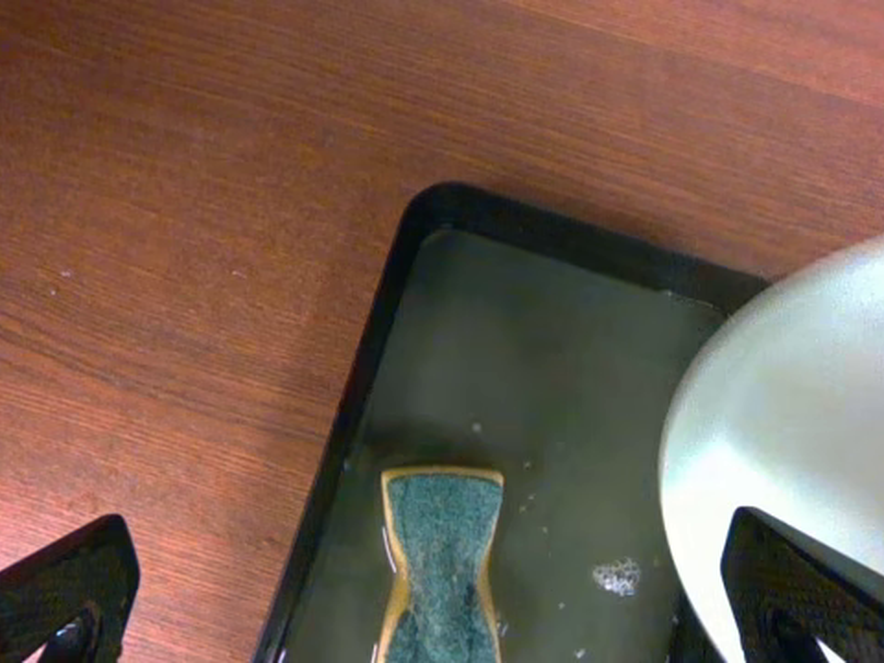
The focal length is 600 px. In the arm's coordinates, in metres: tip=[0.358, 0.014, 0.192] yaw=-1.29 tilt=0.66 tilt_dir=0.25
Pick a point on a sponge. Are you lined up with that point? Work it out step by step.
Sponge: at (442, 564)
Where the gripper would land if lowered vertically: (421, 489)
Gap right in the image ≈ 0.010 m
Gap up in the image ≈ -0.032 m
Image right, in the arm's axes = (cos(yaw), sin(yaw)) = (cos(-1.29), sin(-1.29)) = (0.277, -0.961)
Image up, in the arm's axes = (-sin(yaw), cos(yaw)) = (0.961, 0.277)
Move = gap right × image right + gap up × image up = 0.010 × (0.277, -0.961) + (-0.032) × (0.961, 0.277) = (-0.028, -0.018) m
New position = tip + move = (0.358, 0.014) + (-0.028, -0.018) = (0.330, -0.004) m
Distance to move = √((-0.028)² + (-0.018)²) = 0.033 m
Lined up (within 0.02 m)? 0.033 ≥ 0.02, so no
